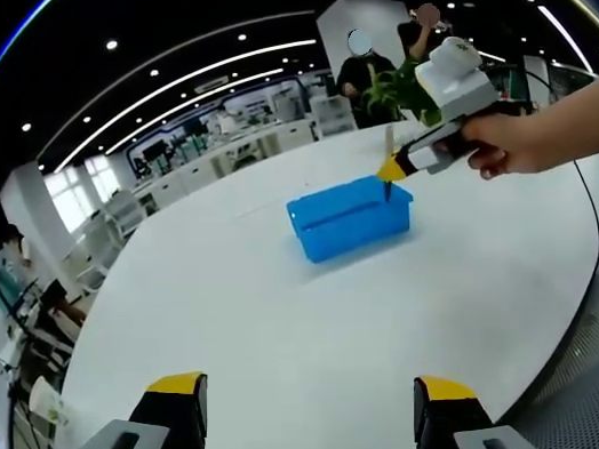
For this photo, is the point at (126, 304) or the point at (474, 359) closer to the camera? point at (474, 359)
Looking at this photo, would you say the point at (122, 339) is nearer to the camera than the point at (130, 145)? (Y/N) Y
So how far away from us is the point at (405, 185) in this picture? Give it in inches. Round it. 18
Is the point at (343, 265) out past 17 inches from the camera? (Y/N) N
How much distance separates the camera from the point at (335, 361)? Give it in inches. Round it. 7
